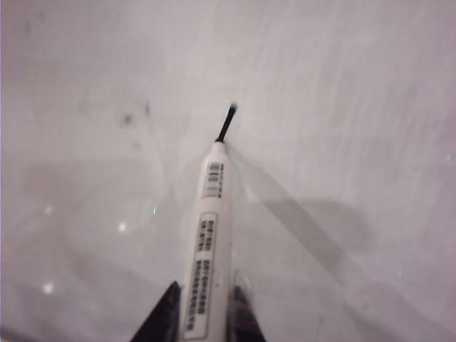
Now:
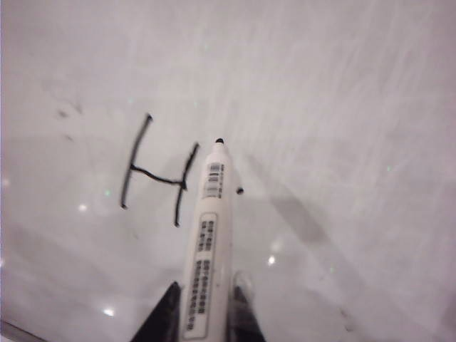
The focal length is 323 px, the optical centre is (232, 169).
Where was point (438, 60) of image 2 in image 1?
out of view
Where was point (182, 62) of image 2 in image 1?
[275, 30]
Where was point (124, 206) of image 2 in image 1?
hidden
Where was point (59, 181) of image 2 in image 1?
[128, 197]
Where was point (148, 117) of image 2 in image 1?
[232, 106]
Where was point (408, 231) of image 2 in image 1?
out of view
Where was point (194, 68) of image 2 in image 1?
[290, 34]
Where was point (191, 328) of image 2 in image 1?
on the gripper
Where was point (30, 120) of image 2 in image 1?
[91, 129]
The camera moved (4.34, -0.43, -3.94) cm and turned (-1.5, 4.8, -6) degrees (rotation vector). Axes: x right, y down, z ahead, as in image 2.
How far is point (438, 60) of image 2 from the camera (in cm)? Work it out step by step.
In image 1: out of view, so can't triangulate
Depth: about 16.0 cm
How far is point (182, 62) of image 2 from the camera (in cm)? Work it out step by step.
In image 1: (275, 30)
Lens distortion: small
Without the rotation = (275, 30) rotated by (1.5, -4.8, 6) degrees = (263, 25)
Shift in x = 263 - 182 = 81 px
Pixels from centre = 263 - 232 = 31 px
Depth = (focal length * move right - pixels from centre * move ahead) / shift = (323 * 4.34 - 31 * (-3.94)) / 81 = (1401.82 - (-122.14)) / 81 = 1523.96 / 81 = 18.8 cm
